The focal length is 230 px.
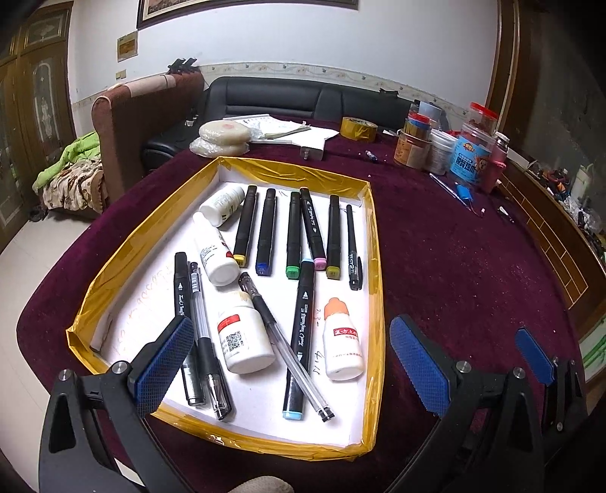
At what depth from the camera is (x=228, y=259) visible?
198 mm

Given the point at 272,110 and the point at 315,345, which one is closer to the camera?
the point at 315,345

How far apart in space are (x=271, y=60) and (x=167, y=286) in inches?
73.01

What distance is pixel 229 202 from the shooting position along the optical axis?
10.39 inches

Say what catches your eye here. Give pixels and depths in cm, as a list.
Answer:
- tape roll (358, 128): 57.4 cm
- black marker (181, 292): 18.1 cm
- orange cap (336, 307): 18.3 cm
- thin black pen (353, 250): 24.8 cm
- light-blue-capped marker (301, 341): 16.3 cm

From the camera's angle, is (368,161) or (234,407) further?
(368,161)

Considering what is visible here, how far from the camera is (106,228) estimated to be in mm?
244

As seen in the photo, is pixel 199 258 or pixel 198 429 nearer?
pixel 198 429

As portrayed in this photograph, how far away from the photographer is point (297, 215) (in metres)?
0.277

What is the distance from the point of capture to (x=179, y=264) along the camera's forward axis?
20.3 centimetres

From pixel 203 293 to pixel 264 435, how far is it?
131 mm

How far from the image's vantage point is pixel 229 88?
1.338 m

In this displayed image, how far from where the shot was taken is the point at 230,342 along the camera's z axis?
0.459 feet

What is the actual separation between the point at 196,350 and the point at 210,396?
0.037 meters

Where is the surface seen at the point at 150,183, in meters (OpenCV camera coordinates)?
(-0.236, -0.110, 0.331)

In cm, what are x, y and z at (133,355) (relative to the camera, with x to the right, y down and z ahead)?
(-12.9, 8.6, 14.4)

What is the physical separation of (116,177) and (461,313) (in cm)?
155.7

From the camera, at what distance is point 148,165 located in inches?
46.28
